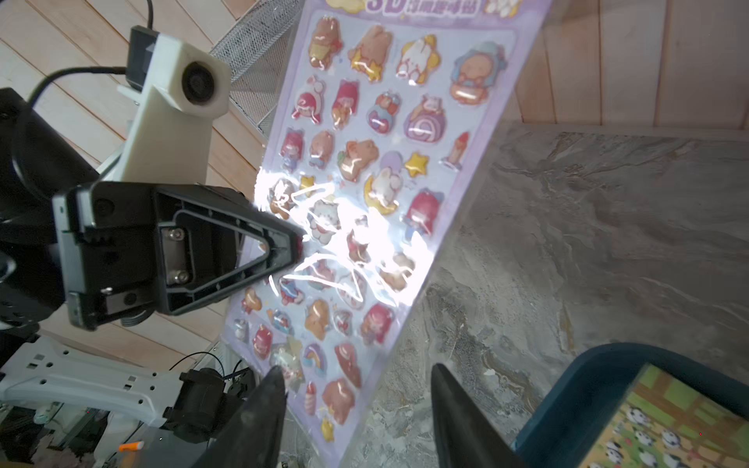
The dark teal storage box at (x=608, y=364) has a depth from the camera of 22.0cm.
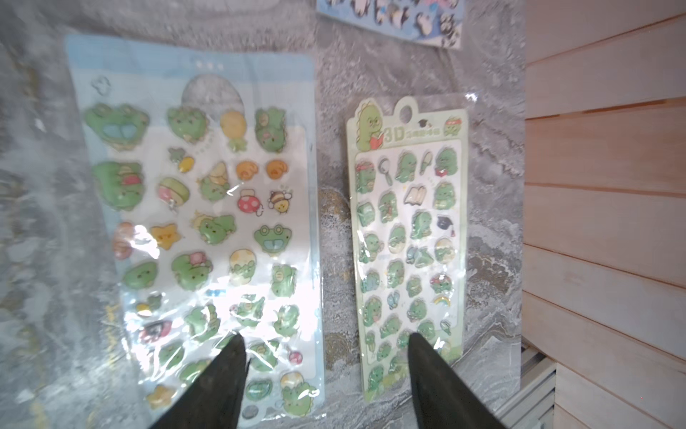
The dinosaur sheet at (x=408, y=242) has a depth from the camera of 17.3cm.
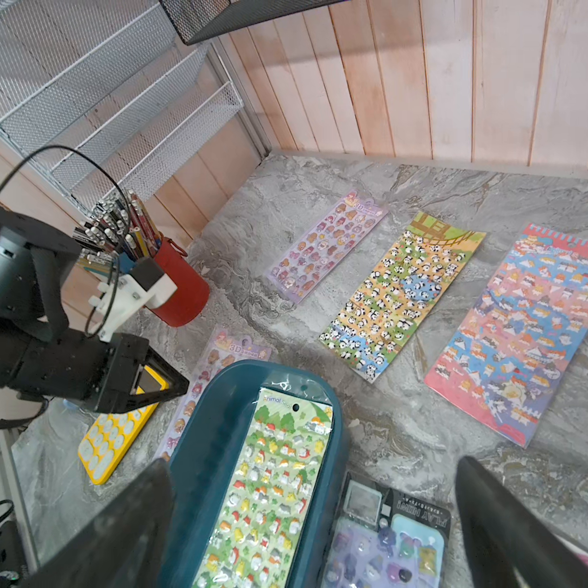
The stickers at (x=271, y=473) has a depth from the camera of 34.9cm.
